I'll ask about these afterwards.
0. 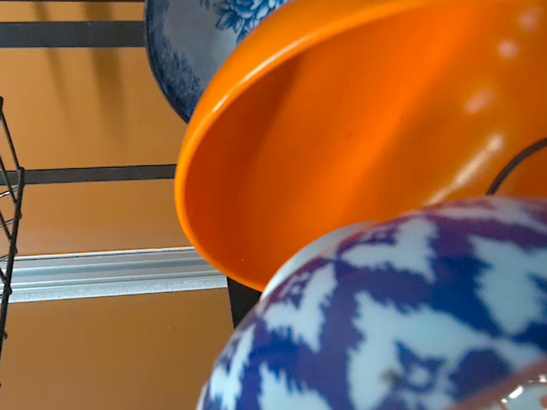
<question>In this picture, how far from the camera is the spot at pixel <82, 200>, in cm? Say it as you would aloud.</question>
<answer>Fifty centimetres</answer>
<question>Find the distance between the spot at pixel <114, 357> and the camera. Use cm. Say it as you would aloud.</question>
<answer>Fifty-seven centimetres</answer>
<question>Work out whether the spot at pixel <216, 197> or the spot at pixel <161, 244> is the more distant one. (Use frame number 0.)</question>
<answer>The spot at pixel <161, 244></answer>
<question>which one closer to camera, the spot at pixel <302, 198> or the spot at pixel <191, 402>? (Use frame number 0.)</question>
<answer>The spot at pixel <302, 198></answer>
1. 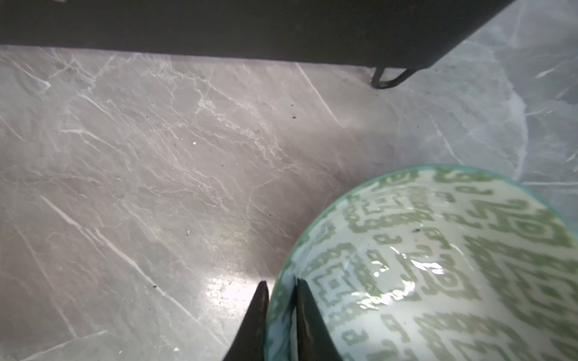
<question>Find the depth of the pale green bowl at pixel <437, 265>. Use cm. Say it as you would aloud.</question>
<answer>Eleven centimetres</answer>
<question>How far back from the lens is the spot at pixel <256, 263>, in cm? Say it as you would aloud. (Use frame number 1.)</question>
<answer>Thirteen centimetres</answer>
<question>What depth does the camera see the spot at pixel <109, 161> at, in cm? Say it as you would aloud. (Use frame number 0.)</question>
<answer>Forty-six centimetres</answer>
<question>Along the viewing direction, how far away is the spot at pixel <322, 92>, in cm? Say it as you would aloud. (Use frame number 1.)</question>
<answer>Thirteen centimetres</answer>
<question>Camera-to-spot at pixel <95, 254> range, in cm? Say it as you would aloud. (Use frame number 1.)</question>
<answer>Thirteen centimetres</answer>
